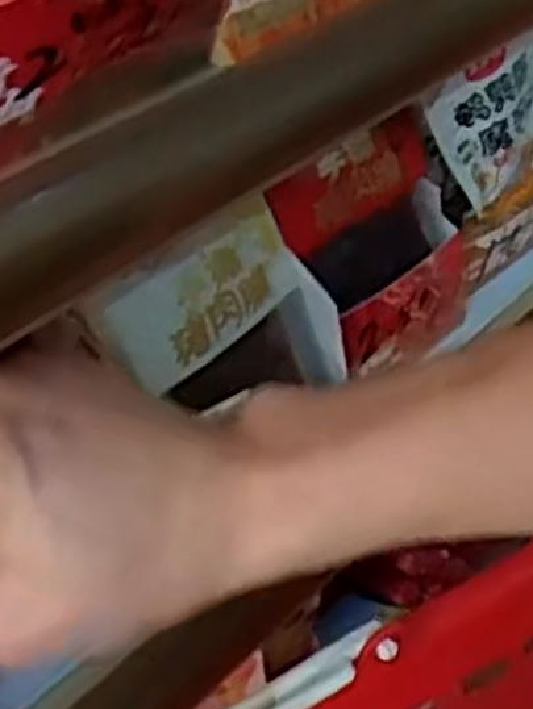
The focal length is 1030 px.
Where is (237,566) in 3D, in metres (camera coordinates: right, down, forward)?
(-0.008, 0.059, 0.307)

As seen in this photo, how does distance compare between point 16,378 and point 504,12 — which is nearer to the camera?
point 16,378

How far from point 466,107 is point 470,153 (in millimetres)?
24

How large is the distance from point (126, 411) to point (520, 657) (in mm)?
244

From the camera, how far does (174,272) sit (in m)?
0.404

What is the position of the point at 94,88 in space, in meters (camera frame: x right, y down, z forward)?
(-0.049, -0.076, 0.291)

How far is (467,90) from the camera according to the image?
1.563 feet

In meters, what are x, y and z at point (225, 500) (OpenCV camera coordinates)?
(-0.011, 0.040, 0.301)

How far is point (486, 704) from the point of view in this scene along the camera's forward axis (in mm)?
474

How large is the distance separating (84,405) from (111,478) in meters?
0.027

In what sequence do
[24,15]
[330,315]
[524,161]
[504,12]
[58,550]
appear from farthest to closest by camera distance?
[524,161]
[330,315]
[504,12]
[58,550]
[24,15]

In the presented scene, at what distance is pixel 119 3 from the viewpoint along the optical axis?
259mm

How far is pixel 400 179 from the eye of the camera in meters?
0.481

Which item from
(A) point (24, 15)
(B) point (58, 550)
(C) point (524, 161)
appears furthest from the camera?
(C) point (524, 161)

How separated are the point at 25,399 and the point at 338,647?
7.10 inches

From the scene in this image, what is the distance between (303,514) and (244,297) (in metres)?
0.142

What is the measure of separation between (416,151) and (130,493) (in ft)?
0.838

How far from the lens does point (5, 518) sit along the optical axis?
0.934ft

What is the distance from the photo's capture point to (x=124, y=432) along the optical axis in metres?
0.308

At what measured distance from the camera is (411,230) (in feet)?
1.595

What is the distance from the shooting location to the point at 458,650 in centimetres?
43.6

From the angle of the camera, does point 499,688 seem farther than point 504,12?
Yes

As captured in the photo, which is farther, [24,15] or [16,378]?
[16,378]
